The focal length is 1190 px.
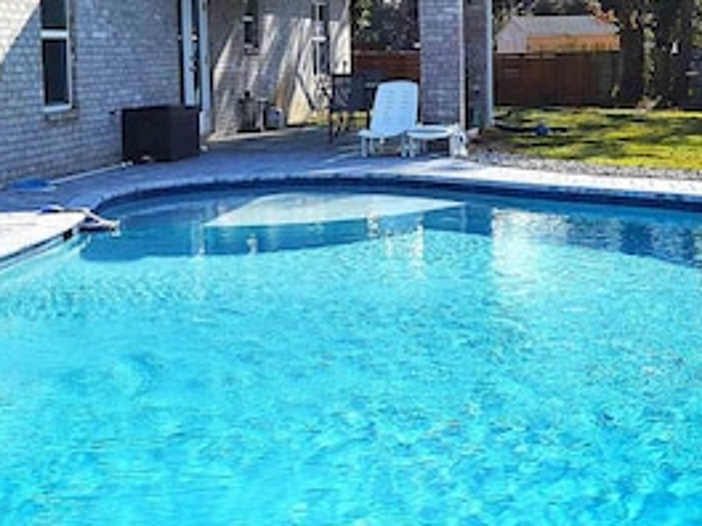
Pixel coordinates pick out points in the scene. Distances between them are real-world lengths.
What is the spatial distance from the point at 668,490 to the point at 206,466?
1.93 metres

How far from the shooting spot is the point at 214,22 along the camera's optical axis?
59.6ft

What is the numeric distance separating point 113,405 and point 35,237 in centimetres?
348

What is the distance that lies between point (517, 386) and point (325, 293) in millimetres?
2425

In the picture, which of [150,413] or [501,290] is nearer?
[150,413]

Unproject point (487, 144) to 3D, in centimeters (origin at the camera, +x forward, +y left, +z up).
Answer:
(1690, -194, 168)

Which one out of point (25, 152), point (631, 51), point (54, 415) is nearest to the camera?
point (54, 415)

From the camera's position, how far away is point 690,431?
221 inches

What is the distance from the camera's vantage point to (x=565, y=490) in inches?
196

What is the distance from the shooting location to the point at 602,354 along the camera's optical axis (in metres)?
6.88

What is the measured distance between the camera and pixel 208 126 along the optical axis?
60.0 feet

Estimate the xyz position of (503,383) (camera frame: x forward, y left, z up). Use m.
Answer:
(6.33, -0.80, -0.63)

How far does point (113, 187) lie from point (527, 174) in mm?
4400

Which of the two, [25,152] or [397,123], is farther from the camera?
[397,123]

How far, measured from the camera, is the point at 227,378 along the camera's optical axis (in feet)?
21.3

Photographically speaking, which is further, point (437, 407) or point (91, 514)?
point (437, 407)

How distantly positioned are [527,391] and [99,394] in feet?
7.28

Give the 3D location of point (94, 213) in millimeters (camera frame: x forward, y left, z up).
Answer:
(10873, 2361, 453)

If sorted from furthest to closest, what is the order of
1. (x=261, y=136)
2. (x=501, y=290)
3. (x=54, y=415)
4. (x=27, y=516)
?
(x=261, y=136)
(x=501, y=290)
(x=54, y=415)
(x=27, y=516)

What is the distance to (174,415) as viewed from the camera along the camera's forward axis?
587 cm

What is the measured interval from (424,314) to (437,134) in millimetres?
7264

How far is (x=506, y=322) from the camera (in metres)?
7.62

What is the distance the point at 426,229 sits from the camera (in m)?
11.0
